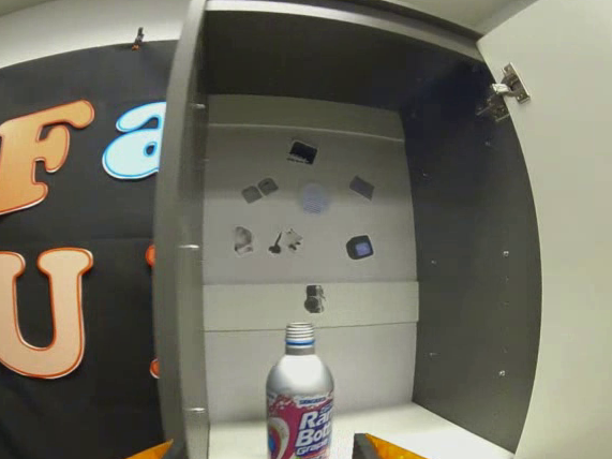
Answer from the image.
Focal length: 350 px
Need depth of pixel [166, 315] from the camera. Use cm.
19.0 cm
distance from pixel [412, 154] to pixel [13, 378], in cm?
97.6 cm
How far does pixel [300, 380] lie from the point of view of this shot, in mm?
262 mm
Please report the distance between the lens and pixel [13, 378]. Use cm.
47.4 cm
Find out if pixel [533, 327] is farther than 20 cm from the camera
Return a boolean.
True
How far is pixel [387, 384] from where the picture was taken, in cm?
49.4 cm
